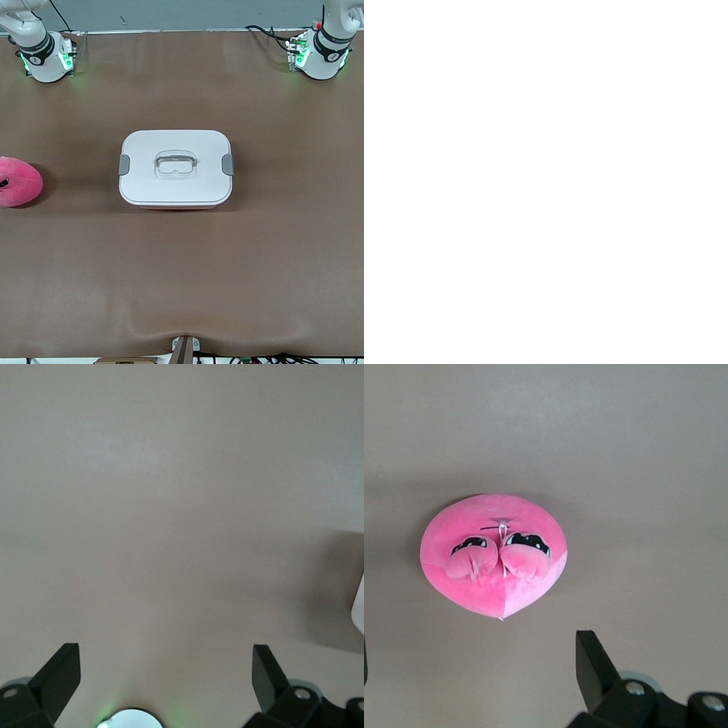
To center the gripper on the scowling toy seen at column 495, row 555, go left or right?
right
Tell me how much farther the gripper must advance to line up with the scowling toy seen at column 495, row 555. (in inches) Roughly is fine. Spell it out.
eight inches
